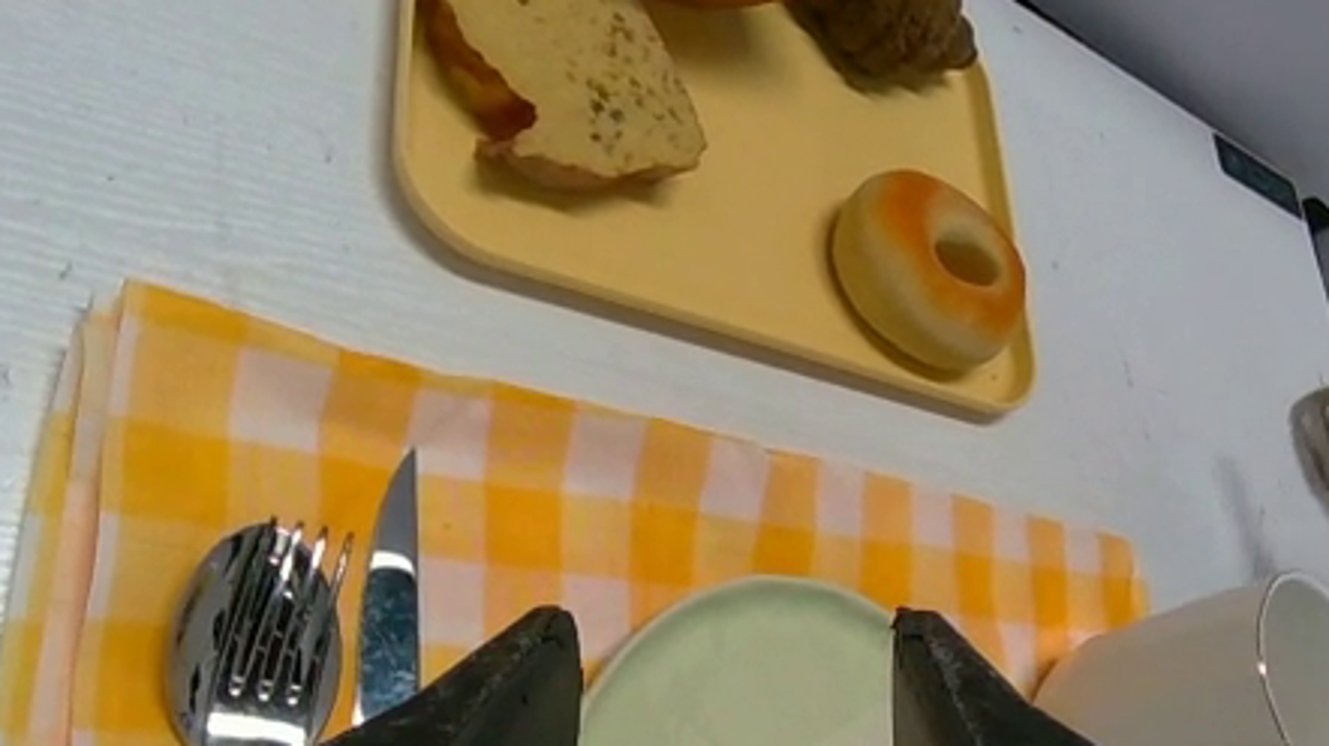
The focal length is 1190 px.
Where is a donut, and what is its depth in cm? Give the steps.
Location: (927, 266)
Edge pixels: (854, 196), (1003, 345)
Span in pixels = sqrt((1003 - 854)**2 + (345 - 196)**2) = 211 px
Actual span ~ 9.0 cm
Depth = focal length * actual span / span in pixels = 1190 * 9.0 / 211 = 50.8 cm
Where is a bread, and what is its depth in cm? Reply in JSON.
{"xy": [560, 67], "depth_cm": 40.4}
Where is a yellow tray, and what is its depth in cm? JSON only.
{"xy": [714, 251], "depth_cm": 45.9}
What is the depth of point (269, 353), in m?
0.324
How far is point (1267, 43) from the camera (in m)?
0.743
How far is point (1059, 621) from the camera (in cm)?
51.4
